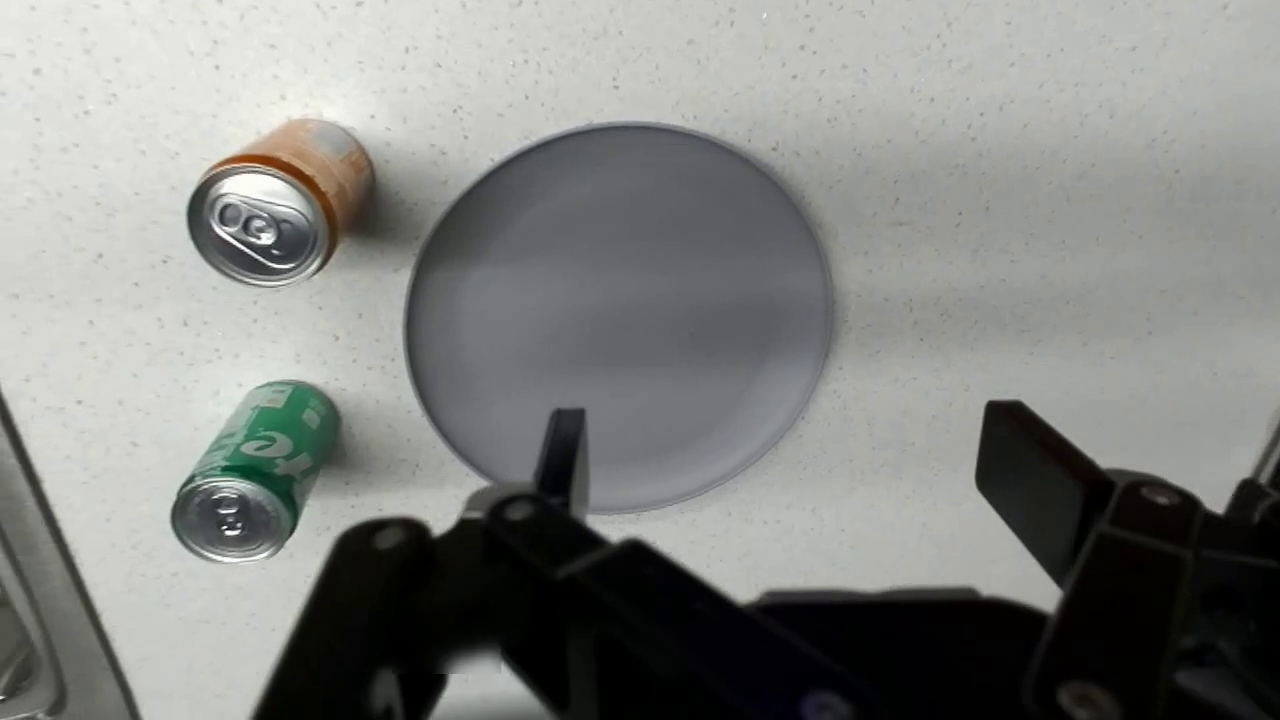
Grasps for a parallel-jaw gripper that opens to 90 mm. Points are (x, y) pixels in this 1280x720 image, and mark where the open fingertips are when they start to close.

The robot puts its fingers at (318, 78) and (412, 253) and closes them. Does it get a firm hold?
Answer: No

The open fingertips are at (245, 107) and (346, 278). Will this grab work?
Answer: Yes

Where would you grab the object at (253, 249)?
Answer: [[205, 137], [351, 266]]

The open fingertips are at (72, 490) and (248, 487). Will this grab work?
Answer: No

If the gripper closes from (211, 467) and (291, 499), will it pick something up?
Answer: No

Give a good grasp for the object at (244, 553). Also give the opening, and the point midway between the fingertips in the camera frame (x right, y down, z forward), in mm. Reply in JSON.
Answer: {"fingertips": [[174, 455], [324, 510]], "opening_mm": 78, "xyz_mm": [-208, 70, 384]}

